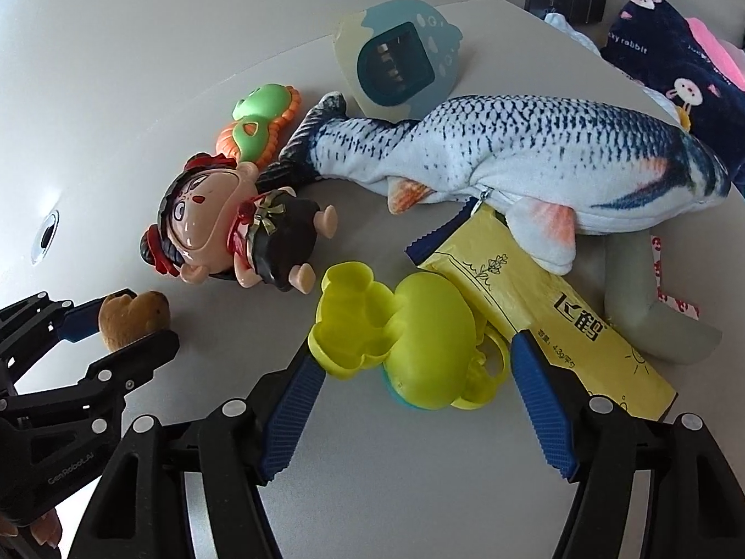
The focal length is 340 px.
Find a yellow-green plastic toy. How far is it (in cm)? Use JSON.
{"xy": [424, 334], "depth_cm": 11.1}
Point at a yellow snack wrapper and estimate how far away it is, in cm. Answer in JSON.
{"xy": [494, 274], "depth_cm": 13.1}
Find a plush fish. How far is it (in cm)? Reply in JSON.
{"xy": [565, 167], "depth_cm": 11.9}
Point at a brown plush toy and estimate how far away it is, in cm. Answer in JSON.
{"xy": [149, 311], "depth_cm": 12.5}
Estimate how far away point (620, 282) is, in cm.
13.1
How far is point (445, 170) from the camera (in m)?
0.144
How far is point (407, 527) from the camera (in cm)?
10.6
